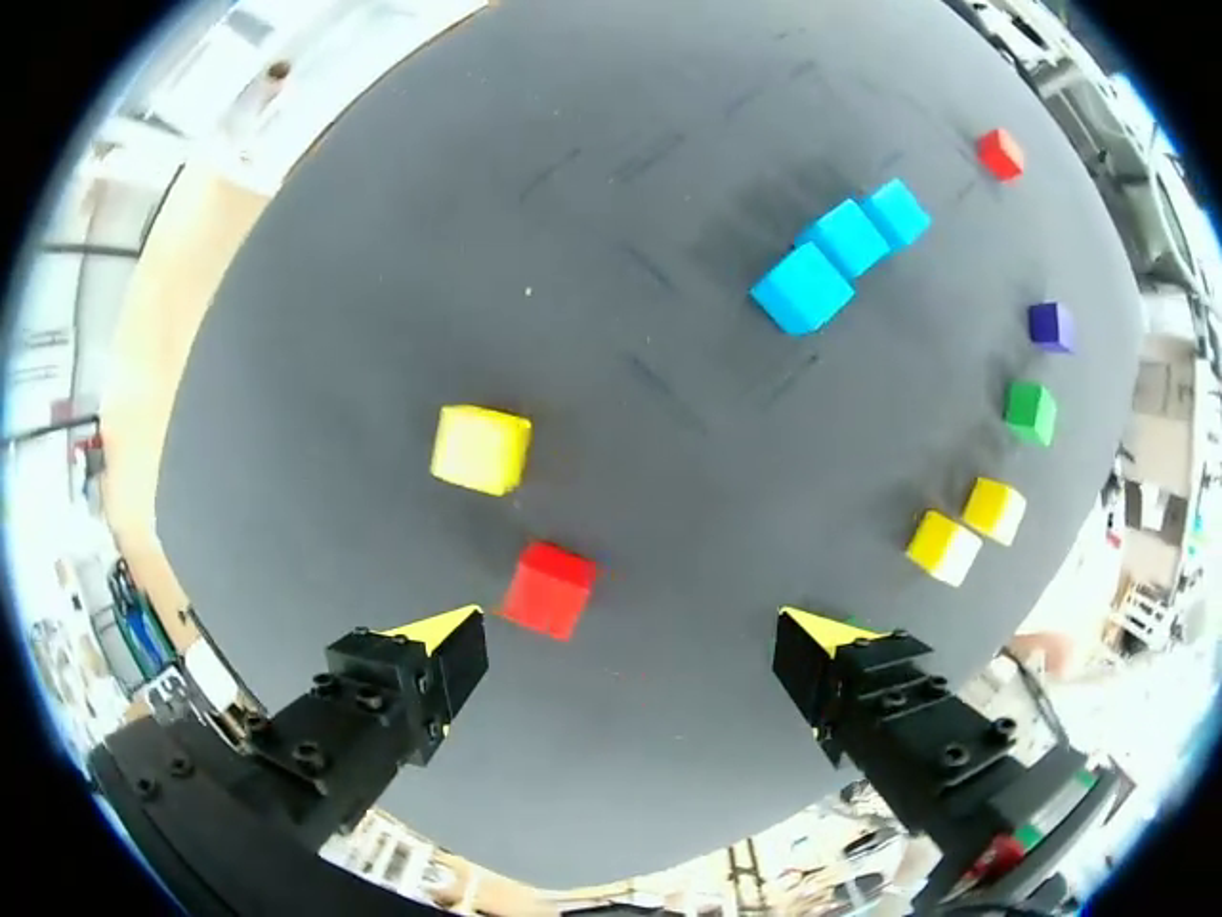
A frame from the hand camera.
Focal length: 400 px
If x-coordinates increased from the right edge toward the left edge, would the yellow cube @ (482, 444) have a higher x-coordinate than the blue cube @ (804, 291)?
yes
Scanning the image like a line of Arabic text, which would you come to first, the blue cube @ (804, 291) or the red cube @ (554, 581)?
the blue cube
